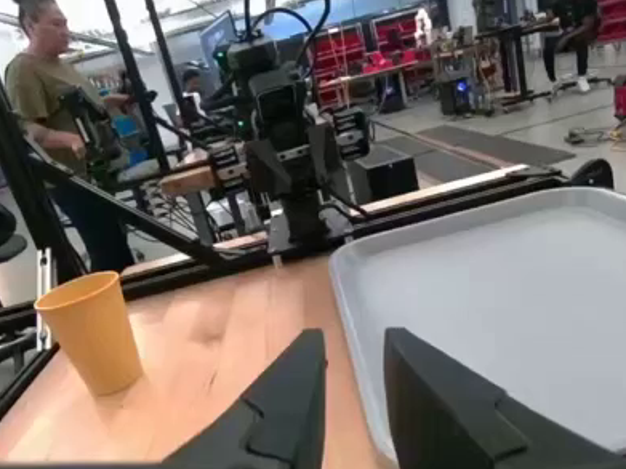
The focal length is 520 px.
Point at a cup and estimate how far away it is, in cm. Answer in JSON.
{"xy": [82, 308], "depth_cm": 47.5}
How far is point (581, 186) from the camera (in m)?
0.705
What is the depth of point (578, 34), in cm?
503.9
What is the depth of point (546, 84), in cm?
549.7
